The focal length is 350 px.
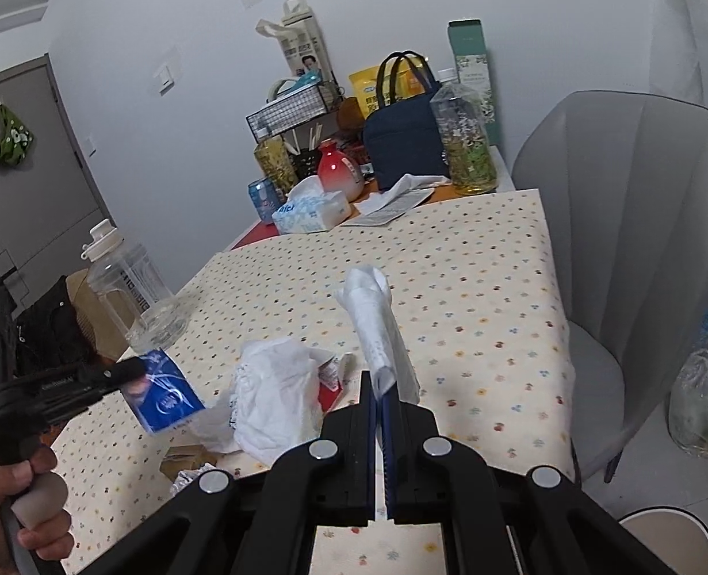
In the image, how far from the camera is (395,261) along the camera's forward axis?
1.591ft

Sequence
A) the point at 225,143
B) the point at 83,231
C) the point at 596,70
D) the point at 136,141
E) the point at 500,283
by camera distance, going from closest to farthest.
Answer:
1. the point at 500,283
2. the point at 596,70
3. the point at 225,143
4. the point at 136,141
5. the point at 83,231

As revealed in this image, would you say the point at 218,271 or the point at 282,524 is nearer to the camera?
the point at 282,524

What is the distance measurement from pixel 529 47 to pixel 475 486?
1.042 m

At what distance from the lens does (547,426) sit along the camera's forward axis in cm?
21.4

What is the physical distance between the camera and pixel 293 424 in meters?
0.249

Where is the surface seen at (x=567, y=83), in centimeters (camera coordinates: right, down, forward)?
(58.0, -56.6, 72.3)

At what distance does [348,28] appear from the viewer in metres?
0.825

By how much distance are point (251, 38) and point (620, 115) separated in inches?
41.88

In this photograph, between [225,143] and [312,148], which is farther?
[225,143]

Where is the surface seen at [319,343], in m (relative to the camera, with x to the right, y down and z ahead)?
(-0.039, 0.063, 0.392)

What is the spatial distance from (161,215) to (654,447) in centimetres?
209.3

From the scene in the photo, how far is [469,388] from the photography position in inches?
10.68

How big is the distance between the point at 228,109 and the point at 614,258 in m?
1.223

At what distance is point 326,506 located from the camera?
67 mm

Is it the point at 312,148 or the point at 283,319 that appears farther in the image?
the point at 312,148

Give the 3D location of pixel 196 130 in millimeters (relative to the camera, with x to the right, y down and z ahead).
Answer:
(-609, -600, 1168)

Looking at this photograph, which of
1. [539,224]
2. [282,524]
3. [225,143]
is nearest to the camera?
[282,524]

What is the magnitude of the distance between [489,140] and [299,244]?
0.590 meters

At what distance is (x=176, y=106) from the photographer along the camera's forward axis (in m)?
1.127

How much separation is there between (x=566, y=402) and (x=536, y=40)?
939 millimetres

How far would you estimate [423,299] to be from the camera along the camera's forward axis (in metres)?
0.395

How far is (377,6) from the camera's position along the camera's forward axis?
761 millimetres
